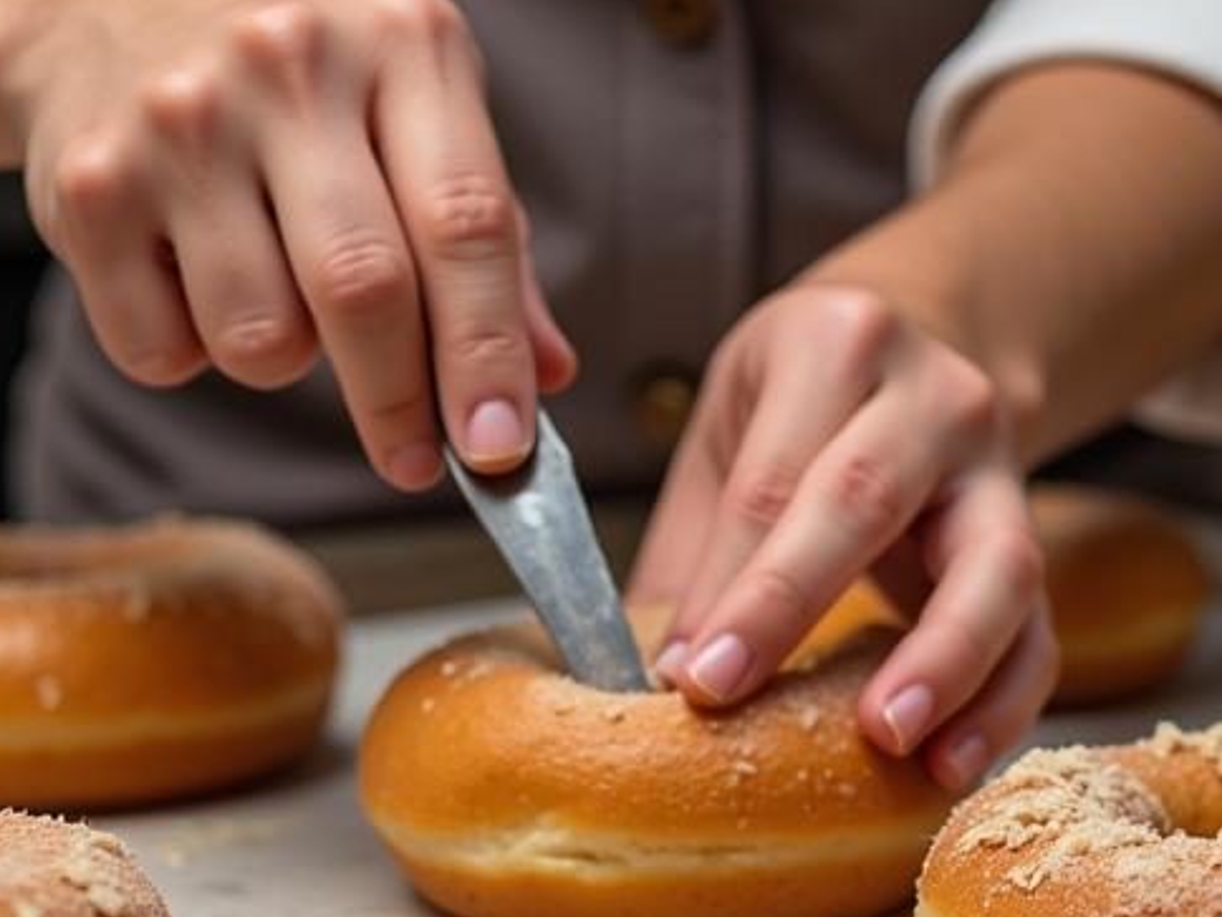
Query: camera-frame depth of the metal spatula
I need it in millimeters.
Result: 723 millimeters
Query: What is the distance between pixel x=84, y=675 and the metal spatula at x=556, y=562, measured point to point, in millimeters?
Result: 88 millimeters
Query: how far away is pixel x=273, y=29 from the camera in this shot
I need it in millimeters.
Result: 688 millimeters
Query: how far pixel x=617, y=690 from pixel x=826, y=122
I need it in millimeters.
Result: 223 millimeters
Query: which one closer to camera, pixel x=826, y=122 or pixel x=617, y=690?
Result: Pixel x=617, y=690
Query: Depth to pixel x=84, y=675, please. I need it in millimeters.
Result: 766 millimeters
